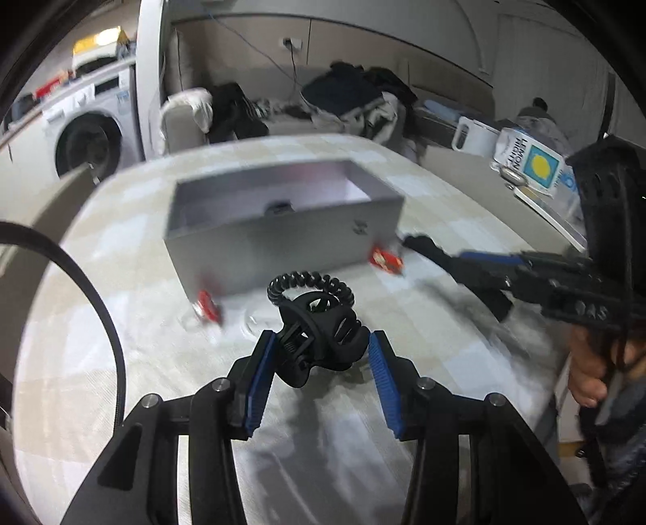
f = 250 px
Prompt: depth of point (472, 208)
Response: Maybe 34.6 centimeters.

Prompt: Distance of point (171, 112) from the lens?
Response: Around 74.8 centimeters.

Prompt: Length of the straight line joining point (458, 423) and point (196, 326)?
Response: 16.7 centimeters

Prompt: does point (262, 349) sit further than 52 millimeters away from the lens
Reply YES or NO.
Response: YES

